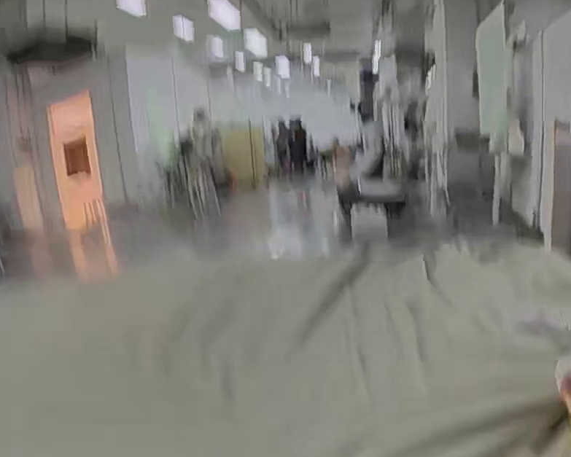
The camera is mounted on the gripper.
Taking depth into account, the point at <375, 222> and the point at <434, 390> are 3202 millimeters apart.
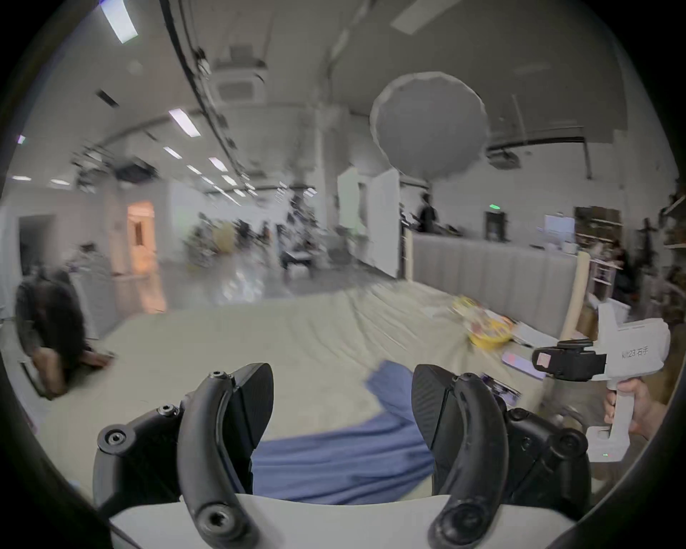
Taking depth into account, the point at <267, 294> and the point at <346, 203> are 2821 millimeters apart.
